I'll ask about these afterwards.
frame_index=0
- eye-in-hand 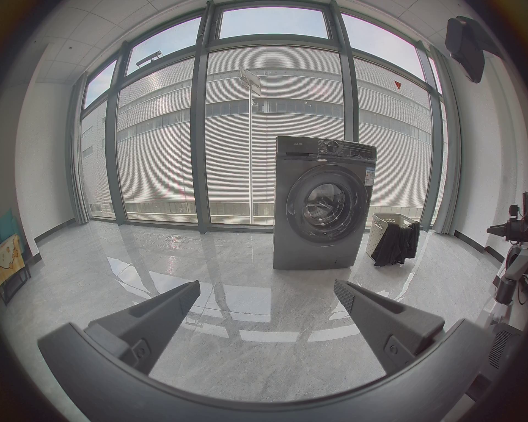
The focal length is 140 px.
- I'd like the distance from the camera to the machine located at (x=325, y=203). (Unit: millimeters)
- About 834 millimetres.
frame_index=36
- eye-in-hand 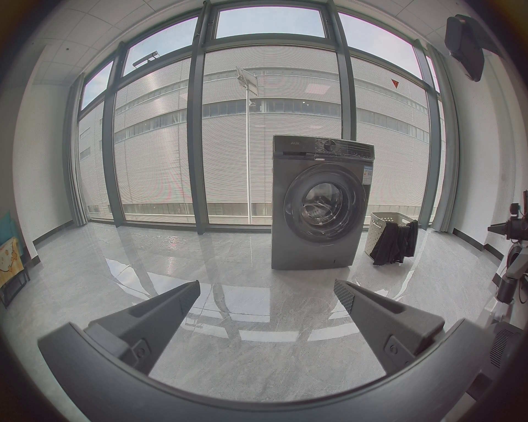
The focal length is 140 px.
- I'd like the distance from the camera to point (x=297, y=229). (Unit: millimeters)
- About 777 millimetres.
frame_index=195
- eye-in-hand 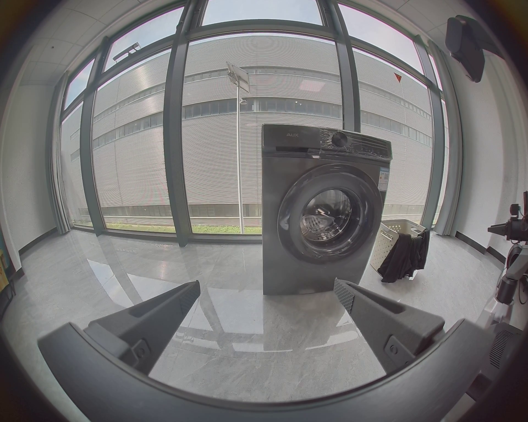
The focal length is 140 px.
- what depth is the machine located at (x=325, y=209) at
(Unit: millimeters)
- About 634 millimetres.
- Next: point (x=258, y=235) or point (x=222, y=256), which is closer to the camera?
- Point (x=222, y=256).
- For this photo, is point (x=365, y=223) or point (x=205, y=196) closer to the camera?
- Point (x=365, y=223).
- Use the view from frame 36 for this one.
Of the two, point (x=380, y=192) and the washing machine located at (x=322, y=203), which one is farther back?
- Point (x=380, y=192).
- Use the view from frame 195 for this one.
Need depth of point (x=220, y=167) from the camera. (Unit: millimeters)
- About 1141 millimetres.
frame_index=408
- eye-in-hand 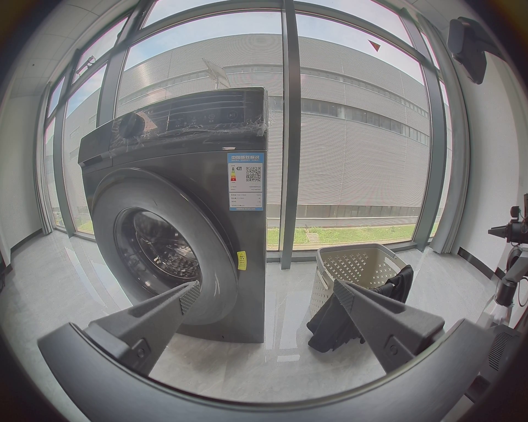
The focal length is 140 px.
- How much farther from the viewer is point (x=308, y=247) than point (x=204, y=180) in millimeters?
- About 827 millimetres.
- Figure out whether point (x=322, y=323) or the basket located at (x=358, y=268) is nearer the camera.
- Point (x=322, y=323).
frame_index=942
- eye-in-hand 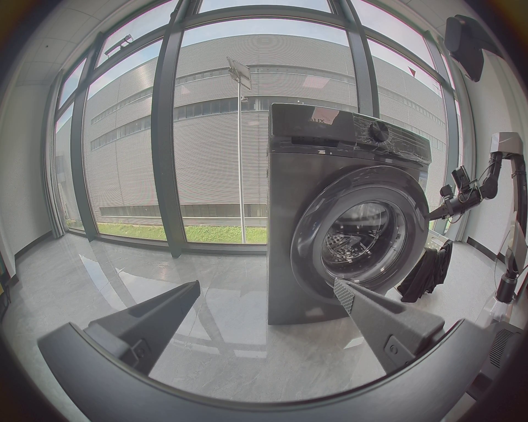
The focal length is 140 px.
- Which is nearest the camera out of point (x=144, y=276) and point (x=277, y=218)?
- Point (x=277, y=218).
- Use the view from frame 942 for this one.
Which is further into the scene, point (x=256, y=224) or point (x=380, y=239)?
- Point (x=256, y=224).
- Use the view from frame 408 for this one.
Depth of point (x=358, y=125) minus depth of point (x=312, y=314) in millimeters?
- About 194 millimetres.
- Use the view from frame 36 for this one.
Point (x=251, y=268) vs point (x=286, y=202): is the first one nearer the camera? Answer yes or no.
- No.
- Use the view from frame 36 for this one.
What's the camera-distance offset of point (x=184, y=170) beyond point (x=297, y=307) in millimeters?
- About 740 millimetres.
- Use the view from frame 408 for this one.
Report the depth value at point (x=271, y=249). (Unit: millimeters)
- About 1073 millimetres.
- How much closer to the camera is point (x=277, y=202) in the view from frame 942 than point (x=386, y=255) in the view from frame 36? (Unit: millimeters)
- 434 millimetres.
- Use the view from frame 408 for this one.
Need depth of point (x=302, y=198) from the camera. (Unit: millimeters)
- About 951 millimetres.
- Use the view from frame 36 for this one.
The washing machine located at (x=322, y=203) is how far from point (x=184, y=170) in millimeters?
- About 1389 millimetres.
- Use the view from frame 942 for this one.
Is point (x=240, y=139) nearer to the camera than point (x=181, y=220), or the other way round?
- Point (x=240, y=139).
